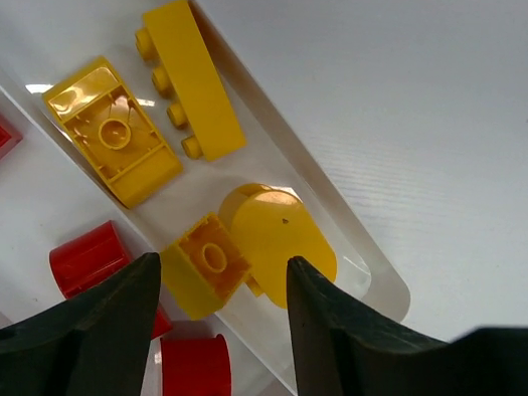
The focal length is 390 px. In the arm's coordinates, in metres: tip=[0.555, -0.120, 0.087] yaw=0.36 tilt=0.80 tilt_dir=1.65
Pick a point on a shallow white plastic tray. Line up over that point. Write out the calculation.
Shallow white plastic tray: at (32, 28)
Spot straight below the gripper: (220, 262)
Error right in the picture ≈ -0.071 m
Error up in the picture ≈ 0.095 m
Picture right, in the arm's axes = (cos(yaw), sin(yaw)) = (cos(0.36), sin(0.36)) = (0.936, 0.352)
Picture up, in the arm's axes = (-sin(yaw), cos(yaw)) = (-0.352, 0.936)
Move = error right × picture right + error up × picture up = -0.071 × (0.936, 0.352) + 0.095 × (-0.352, 0.936) = (-0.100, 0.064) m
New position = tip + move = (0.555, -0.120) + (-0.100, 0.064) = (0.455, -0.056) m
Length of the move = √((-0.100)² + 0.064²) = 0.119 m
Lined up already (within 0.02 m)? 0.119 ≥ 0.02, so no
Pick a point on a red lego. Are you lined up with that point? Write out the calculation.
Red lego: at (195, 365)
Spot straight below the gripper: (220, 262)
Error right in the picture ≈ -0.006 m
Error up in the picture ≈ -0.053 m
Picture right, in the arm's axes = (cos(yaw), sin(yaw)) = (cos(0.36), sin(0.36)) = (0.936, 0.352)
Picture up, in the arm's axes = (-sin(yaw), cos(yaw)) = (-0.352, 0.936)
Move = error right × picture right + error up × picture up = -0.006 × (0.936, 0.352) + (-0.053) × (-0.352, 0.936) = (0.013, -0.052) m
New position = tip + move = (0.555, -0.120) + (0.013, -0.052) = (0.568, -0.172) m
Length of the move = √(0.013² + (-0.052)²) = 0.054 m
Lined up (within 0.02 m)? 0.054 ≥ 0.02, so no
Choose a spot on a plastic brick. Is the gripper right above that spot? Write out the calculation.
Plastic brick: at (171, 38)
Spot straight below the gripper: (220, 262)
Error right in the picture ≈ -0.016 m
Error up in the picture ≈ 0.086 m
Picture right, in the arm's axes = (cos(yaw), sin(yaw)) = (cos(0.36), sin(0.36)) = (0.936, 0.352)
Picture up, in the arm's axes = (-sin(yaw), cos(yaw)) = (-0.352, 0.936)
Move = error right × picture right + error up × picture up = -0.016 × (0.936, 0.352) + 0.086 × (-0.352, 0.936) = (-0.045, 0.075) m
New position = tip + move = (0.555, -0.120) + (-0.045, 0.075) = (0.510, -0.045) m
Length of the move = √((-0.045)² + 0.075²) = 0.087 m
Lined up (within 0.02 m)? 0.087 ≥ 0.02, so no
